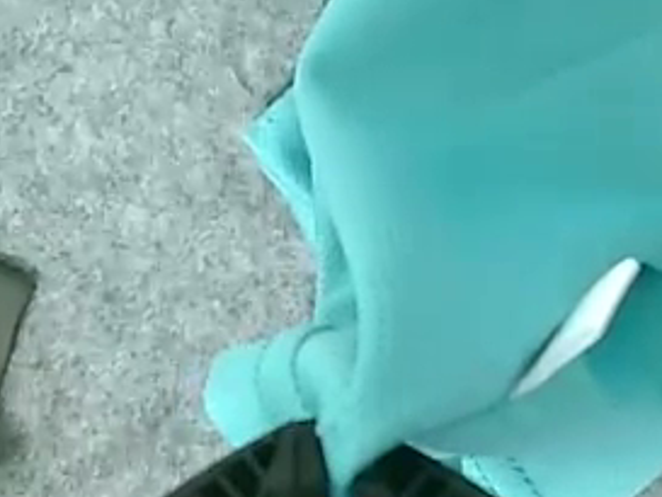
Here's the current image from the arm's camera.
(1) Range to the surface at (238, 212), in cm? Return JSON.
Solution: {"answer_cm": 22.2}
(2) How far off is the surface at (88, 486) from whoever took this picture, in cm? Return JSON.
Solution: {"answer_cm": 23.6}
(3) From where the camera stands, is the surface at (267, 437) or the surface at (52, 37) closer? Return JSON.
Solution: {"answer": "surface at (267, 437)"}
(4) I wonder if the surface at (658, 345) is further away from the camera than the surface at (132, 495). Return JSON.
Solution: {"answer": false}
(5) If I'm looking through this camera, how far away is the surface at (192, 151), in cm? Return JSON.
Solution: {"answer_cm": 22.2}
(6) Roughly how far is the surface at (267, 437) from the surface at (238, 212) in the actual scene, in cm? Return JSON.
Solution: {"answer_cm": 10.0}
